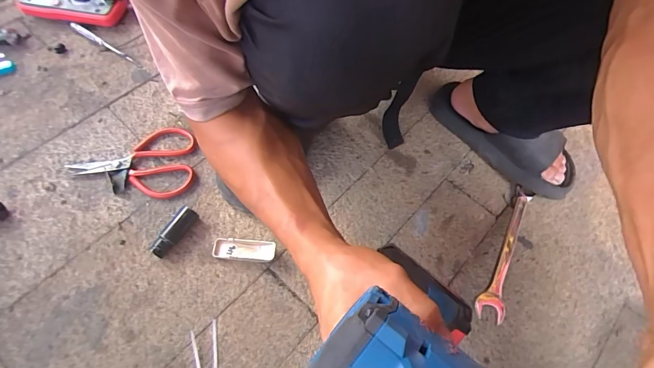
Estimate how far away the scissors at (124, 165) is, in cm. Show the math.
Edge pixels: (75, 175), (189, 132)
Physical span across the view ≈ 19.3 cm
Span in pixels = √((189 − 75)² + (175 − 132)²) = 122 px
Focal length ≈ 360 px
Depth = focal length × physical span ÷ span in pixels = 360 × 19.3 ÷ 122 = 57.0 cm
